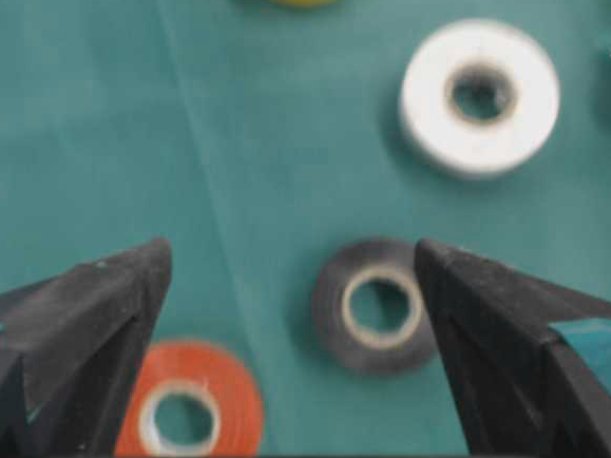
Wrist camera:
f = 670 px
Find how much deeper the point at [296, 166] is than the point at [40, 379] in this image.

The depth gap between the point at [40, 379] and the farther point at [296, 166] is 0.25 m.

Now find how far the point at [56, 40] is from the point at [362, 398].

Measured in 3D, the distance from the point at [362, 398] to the point at [56, 40] is 0.25 m.

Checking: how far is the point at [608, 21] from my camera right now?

The point at [608, 21] is at a depth of 0.36 m.

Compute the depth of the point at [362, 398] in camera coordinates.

The z-distance from the camera to the point at [362, 398] is 0.33 m.

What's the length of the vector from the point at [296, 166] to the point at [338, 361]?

The 3D distance between the point at [296, 166] and the point at [338, 361] comes to 0.10 m.

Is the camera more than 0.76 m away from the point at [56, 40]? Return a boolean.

False

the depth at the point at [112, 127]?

Judging by eye, the point at [112, 127] is 0.35 m from the camera.

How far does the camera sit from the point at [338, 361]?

The distance between the camera and the point at [338, 361] comes out to 0.31 m.

